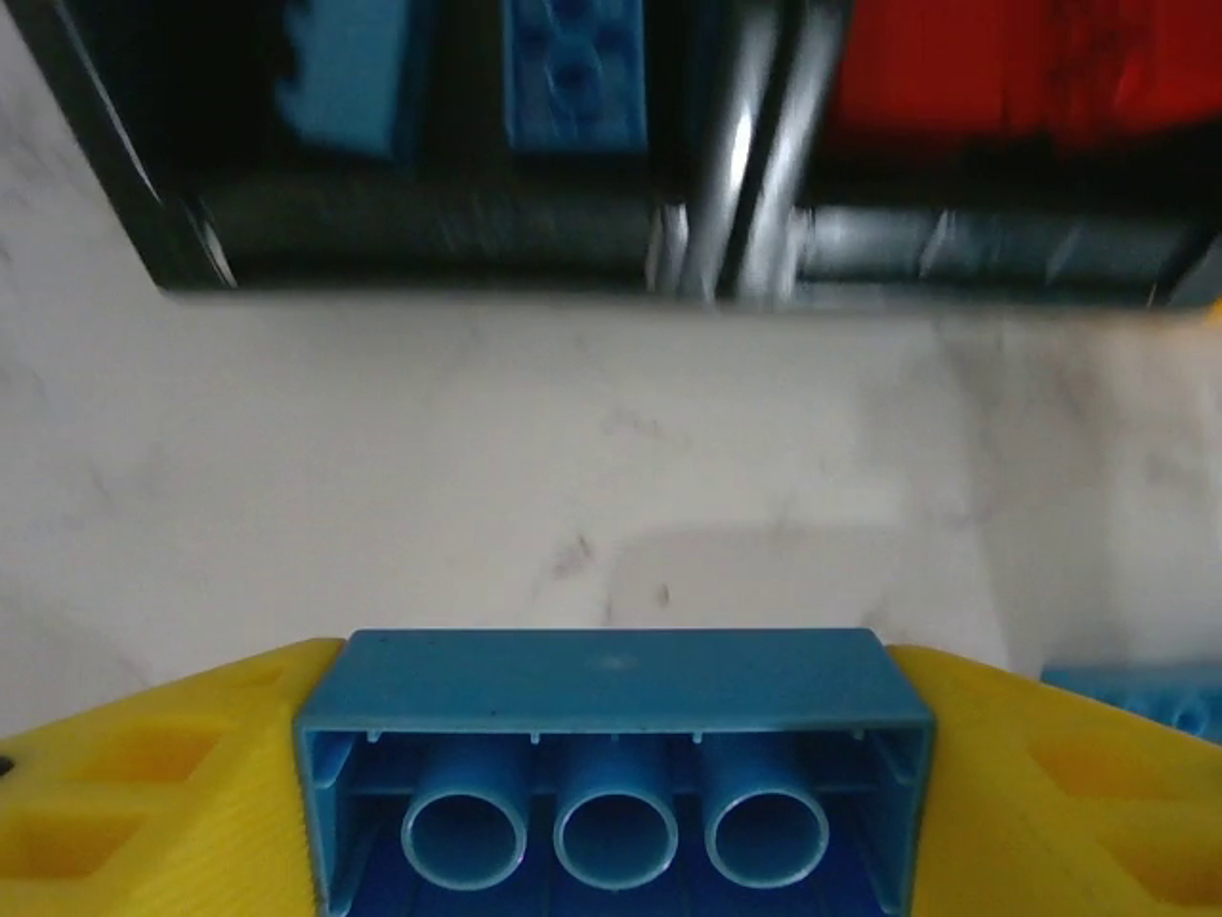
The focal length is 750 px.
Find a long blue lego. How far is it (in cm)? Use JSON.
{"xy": [354, 96], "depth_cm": 15.6}
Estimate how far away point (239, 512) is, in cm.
18.9
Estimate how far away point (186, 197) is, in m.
0.144
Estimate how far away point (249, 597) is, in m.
0.190
